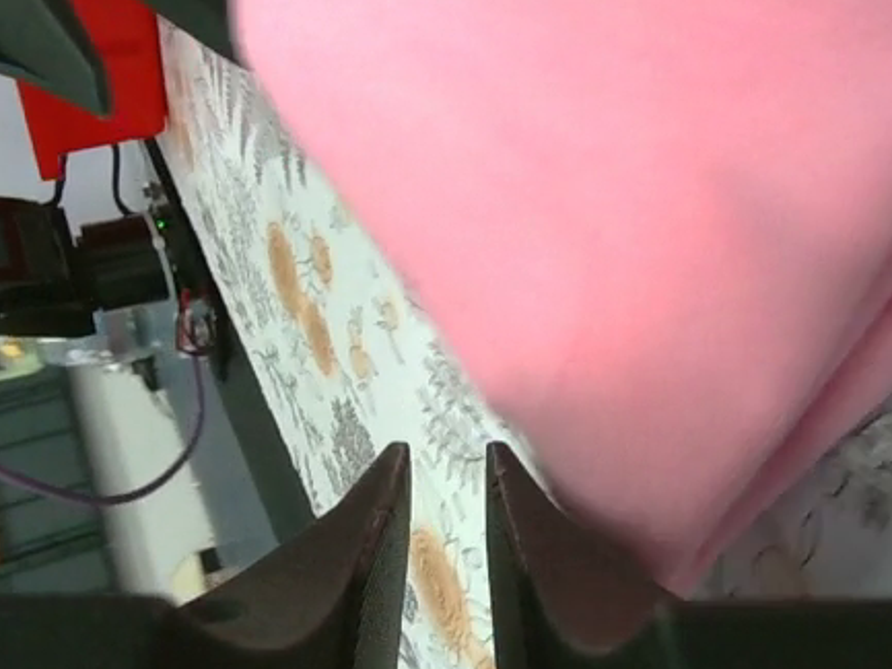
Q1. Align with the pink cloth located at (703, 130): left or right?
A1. right

